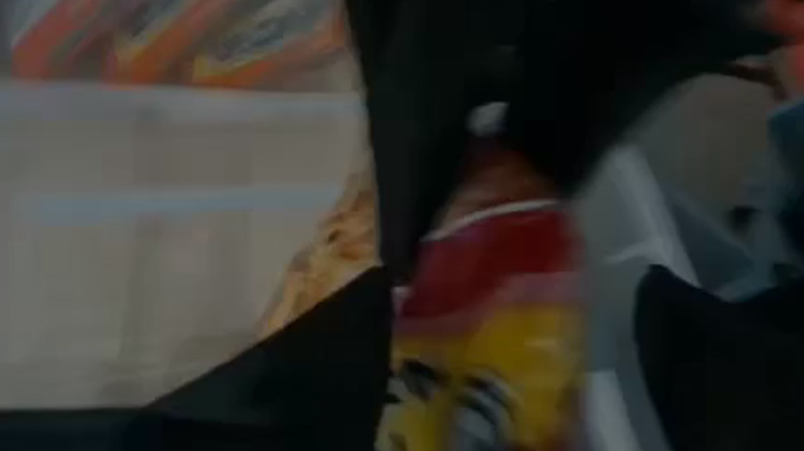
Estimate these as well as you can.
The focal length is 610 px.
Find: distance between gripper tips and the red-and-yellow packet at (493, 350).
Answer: approx 0.4 inches
